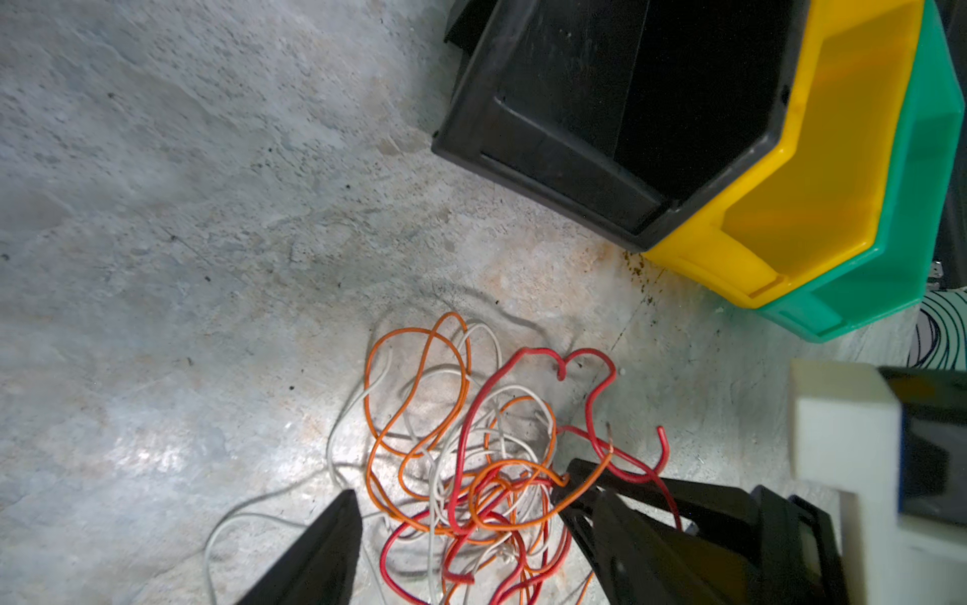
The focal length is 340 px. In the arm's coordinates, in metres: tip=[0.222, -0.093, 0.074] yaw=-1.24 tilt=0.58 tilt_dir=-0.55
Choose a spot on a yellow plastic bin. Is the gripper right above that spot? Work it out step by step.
Yellow plastic bin: pixel (793, 219)
Where the gripper would land: (403, 413)
Error right in the image ≈ 0.239 m
Error up in the image ≈ 0.090 m
Image right, in the arm's axes = (cos(yaw), sin(yaw)) = (cos(-1.24), sin(-1.24)) = (0.325, -0.946)
Image up, in the arm's axes = (-sin(yaw), cos(yaw)) = (0.946, 0.325)
Move = error right · image right + error up · image up = 0.239 · (0.325, -0.946) + 0.090 · (0.946, 0.325) = (0.163, -0.197) m
Target = tip + move = (0.222, -0.093) + (0.163, -0.197) = (0.385, -0.290) m
Length of the move = √(0.163² + (-0.197)²) = 0.256 m
Lined up (within 0.02 m)? 0.256 ≥ 0.02, so no
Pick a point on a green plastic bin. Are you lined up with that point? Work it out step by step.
Green plastic bin: pixel (878, 284)
Where the gripper would land: (403, 413)
Error right in the image ≈ 0.355 m
Error up in the image ≈ 0.051 m
Image right, in the arm's axes = (cos(yaw), sin(yaw)) = (cos(-1.24), sin(-1.24)) = (0.325, -0.946)
Image up, in the arm's axes = (-sin(yaw), cos(yaw)) = (0.946, 0.325)
Move = error right · image right + error up · image up = 0.355 · (0.325, -0.946) + 0.051 · (0.946, 0.325) = (0.164, -0.319) m
Target = tip + move = (0.222, -0.093) + (0.164, -0.319) = (0.386, -0.412) m
Length of the move = √(0.164² + (-0.319)²) = 0.359 m
Lined up (within 0.02 m)? 0.359 ≥ 0.02, so no
